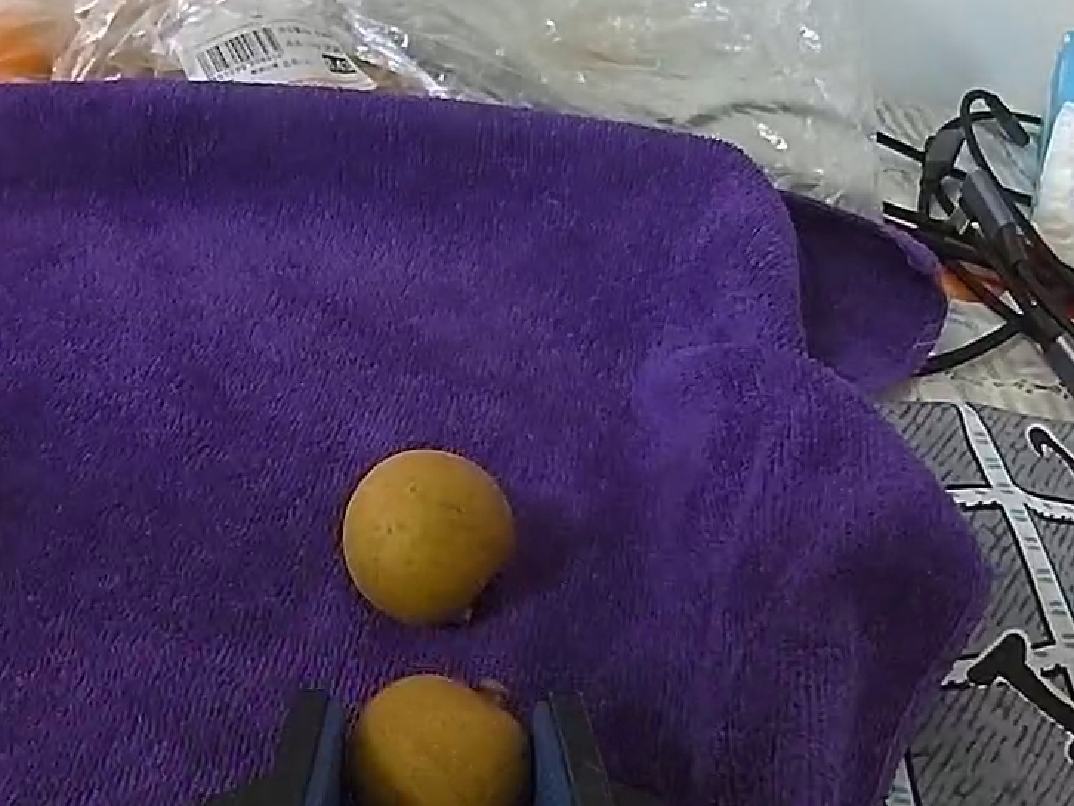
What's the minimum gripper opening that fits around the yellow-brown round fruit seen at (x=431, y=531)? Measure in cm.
Something like 2.5 cm.
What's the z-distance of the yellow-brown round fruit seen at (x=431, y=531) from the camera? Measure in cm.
Maybe 13.6 cm.
